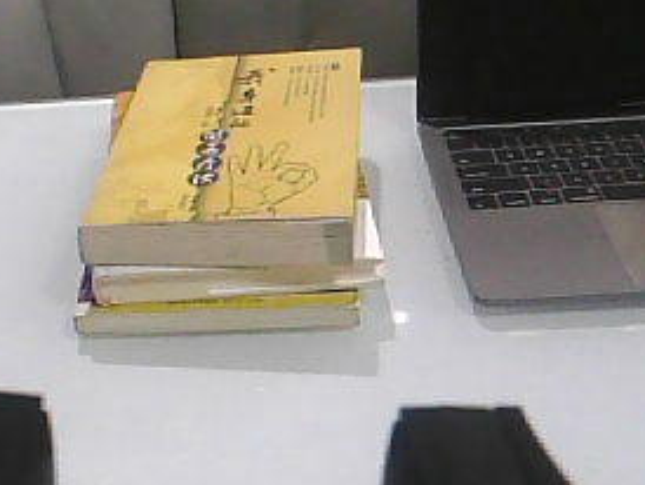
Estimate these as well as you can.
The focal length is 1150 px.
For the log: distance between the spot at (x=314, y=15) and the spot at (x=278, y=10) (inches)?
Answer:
1.5 inches.
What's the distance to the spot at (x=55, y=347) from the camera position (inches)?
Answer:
24.0 inches.
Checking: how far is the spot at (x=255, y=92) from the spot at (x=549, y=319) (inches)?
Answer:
8.9 inches.
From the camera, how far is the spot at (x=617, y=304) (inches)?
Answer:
24.8 inches.
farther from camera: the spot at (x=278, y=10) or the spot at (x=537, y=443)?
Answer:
The spot at (x=278, y=10).
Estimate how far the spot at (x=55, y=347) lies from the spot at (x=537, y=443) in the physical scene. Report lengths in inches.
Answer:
20.8 inches.
